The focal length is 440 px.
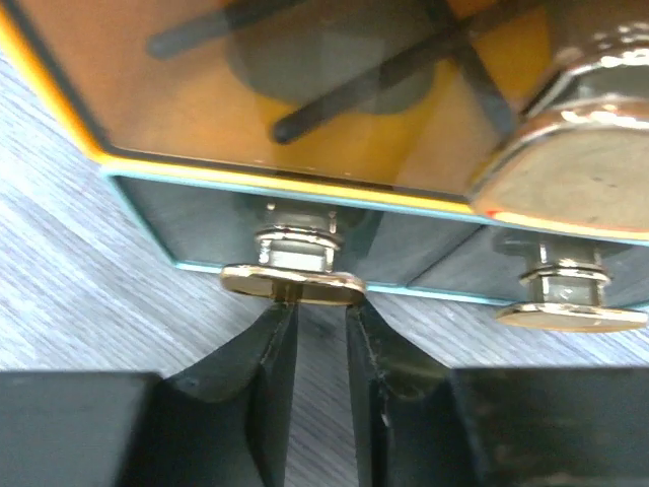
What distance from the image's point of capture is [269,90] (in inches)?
2.48

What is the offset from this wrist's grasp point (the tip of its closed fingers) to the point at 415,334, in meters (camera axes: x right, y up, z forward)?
(0.035, -0.013, 0.009)

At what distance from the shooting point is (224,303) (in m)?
0.154

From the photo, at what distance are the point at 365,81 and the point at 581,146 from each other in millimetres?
28

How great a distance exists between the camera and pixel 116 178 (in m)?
0.089

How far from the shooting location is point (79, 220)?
15.8 centimetres

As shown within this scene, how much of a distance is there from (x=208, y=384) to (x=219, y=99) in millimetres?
46

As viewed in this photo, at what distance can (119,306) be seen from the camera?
0.491 feet

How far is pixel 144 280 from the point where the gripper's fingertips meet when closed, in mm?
62

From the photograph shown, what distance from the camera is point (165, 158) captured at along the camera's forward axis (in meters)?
0.083

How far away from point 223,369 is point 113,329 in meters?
0.085

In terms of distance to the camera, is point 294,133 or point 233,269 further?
point 233,269

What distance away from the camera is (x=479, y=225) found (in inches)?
3.79

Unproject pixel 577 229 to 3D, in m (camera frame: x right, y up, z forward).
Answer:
(0.038, 0.002, 0.065)

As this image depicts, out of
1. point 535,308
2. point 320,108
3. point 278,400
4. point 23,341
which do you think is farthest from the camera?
point 23,341

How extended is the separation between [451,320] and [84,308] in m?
0.129

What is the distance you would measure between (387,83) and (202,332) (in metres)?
0.116

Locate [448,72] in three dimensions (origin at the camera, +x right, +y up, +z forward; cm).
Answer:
(1.6, 2.2, 5.5)

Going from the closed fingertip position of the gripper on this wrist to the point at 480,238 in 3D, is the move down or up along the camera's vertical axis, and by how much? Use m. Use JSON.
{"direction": "up", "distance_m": 0.021}

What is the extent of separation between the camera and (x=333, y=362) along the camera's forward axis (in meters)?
0.152

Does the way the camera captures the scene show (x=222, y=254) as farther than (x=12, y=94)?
No

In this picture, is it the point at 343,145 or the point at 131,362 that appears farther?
the point at 131,362

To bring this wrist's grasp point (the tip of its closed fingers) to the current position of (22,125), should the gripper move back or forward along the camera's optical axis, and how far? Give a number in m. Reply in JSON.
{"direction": "forward", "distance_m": 0.019}

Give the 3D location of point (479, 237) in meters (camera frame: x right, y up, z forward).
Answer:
(0.036, 0.001, 0.102)

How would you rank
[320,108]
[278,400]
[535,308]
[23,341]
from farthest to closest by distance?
[23,341]
[535,308]
[278,400]
[320,108]

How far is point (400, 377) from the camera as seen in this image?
76mm

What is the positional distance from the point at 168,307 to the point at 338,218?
8.2 cm
